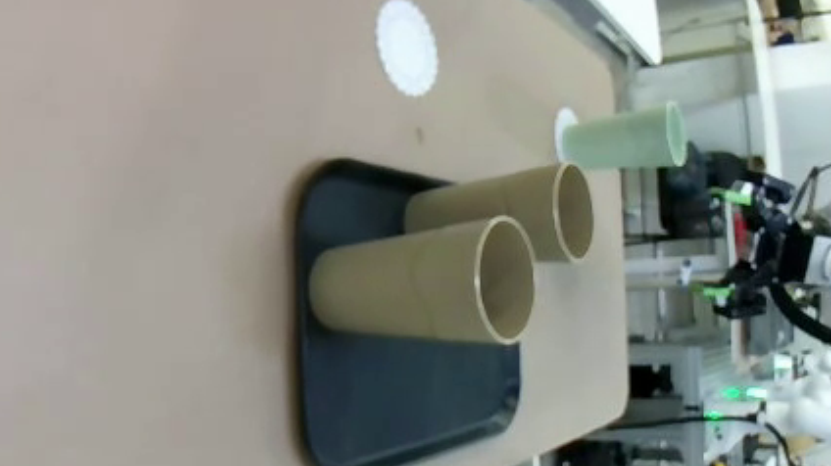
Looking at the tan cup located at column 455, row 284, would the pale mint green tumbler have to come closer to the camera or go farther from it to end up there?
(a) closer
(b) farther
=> a
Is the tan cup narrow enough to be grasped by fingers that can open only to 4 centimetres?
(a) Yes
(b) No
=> b
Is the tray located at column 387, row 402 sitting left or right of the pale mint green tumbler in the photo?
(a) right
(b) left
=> b
